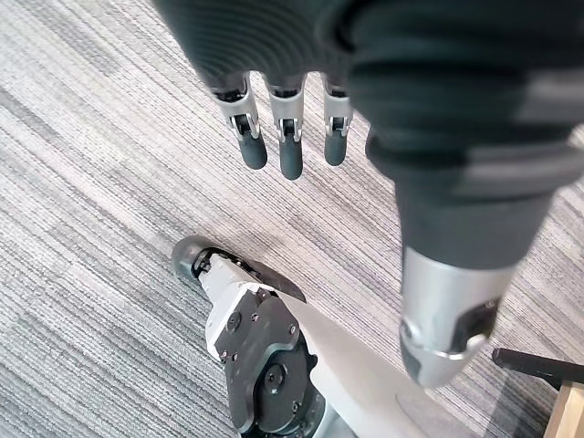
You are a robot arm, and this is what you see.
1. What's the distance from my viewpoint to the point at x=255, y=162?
That's 17.5 cm.
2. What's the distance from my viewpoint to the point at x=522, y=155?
That's 5.0 cm.
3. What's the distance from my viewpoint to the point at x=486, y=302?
That's 6.9 cm.
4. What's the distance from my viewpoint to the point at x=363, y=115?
That's 6.8 cm.
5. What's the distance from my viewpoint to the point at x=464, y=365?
That's 8.1 cm.
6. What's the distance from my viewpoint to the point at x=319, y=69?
That's 7.6 cm.
